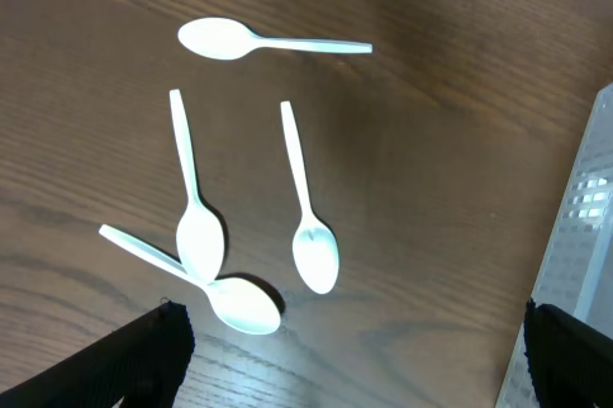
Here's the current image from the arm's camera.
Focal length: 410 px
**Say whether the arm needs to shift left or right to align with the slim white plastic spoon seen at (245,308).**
Should be left.

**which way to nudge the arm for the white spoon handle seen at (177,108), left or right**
left

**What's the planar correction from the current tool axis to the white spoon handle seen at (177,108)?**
You'd move 15.5 cm to the left and 2.9 cm down.

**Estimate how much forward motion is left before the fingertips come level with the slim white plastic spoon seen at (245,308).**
Estimated 18.5 cm.

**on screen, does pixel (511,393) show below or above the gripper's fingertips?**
In the image, pixel (511,393) is below the gripper's fingertips.

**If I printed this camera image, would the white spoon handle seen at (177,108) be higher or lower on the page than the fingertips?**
In the camera image, the white spoon handle seen at (177,108) appears higher than the fingertips.

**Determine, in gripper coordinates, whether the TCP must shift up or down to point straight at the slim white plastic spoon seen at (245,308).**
Move down.

